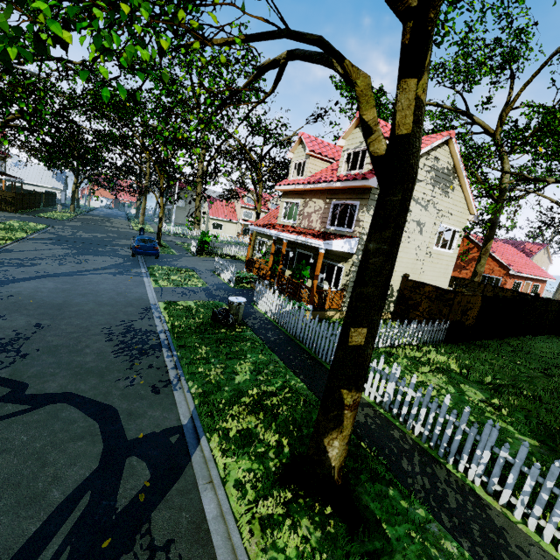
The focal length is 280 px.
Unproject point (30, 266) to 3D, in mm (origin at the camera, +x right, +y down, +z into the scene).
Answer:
(-11626, -631, 13031)

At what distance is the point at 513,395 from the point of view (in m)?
8.34

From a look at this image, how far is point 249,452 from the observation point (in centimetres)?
480

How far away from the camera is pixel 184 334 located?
8898 millimetres

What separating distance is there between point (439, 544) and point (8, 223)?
32.0 metres

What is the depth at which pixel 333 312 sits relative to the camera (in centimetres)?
1302

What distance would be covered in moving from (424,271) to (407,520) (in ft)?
44.6

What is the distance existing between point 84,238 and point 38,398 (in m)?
22.3

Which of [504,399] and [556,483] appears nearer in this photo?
[556,483]

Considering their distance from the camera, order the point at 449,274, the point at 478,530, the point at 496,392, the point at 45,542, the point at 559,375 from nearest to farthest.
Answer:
the point at 45,542
the point at 478,530
the point at 496,392
the point at 559,375
the point at 449,274

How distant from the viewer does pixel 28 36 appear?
214 centimetres

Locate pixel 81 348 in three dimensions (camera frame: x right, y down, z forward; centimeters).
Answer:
(-503, 174, 711)

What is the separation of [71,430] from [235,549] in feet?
10.7

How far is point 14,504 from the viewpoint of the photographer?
346 centimetres

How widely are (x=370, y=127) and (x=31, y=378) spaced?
7784mm

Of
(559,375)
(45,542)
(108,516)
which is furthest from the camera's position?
(559,375)

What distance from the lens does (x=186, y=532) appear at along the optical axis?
352cm

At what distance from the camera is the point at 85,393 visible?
557 cm

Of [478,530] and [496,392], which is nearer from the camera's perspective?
[478,530]

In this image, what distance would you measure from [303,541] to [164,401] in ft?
11.7

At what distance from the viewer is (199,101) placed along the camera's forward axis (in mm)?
42531

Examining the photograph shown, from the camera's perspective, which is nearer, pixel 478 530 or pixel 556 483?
pixel 478 530

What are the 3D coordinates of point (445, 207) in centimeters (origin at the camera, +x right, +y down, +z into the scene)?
(888, -387, 1500)
